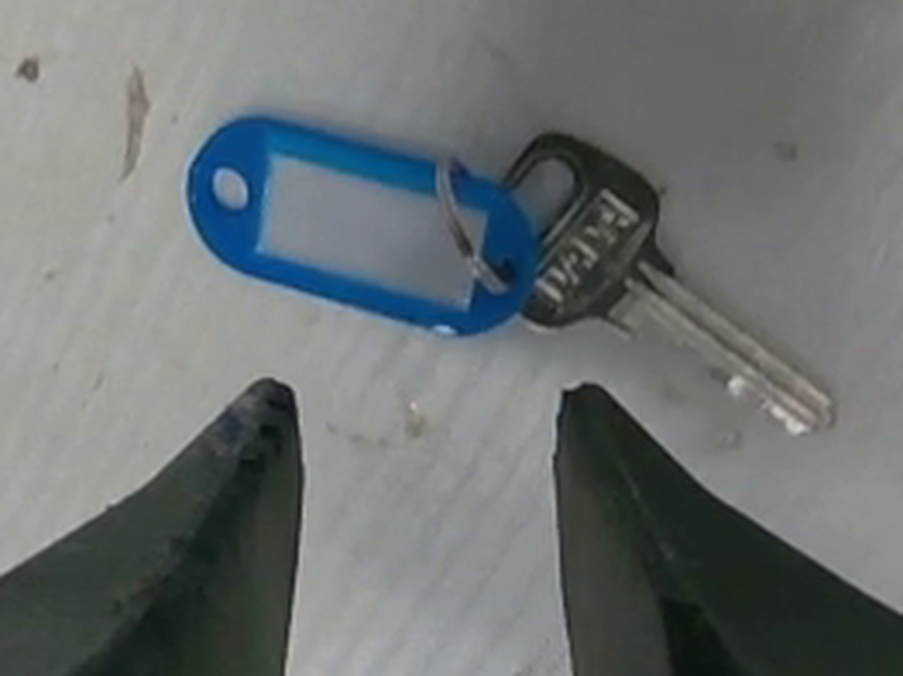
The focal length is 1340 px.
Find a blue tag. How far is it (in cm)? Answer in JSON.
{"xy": [317, 211], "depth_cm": 18.0}
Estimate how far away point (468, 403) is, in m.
0.18
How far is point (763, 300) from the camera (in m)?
0.17
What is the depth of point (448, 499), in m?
0.19
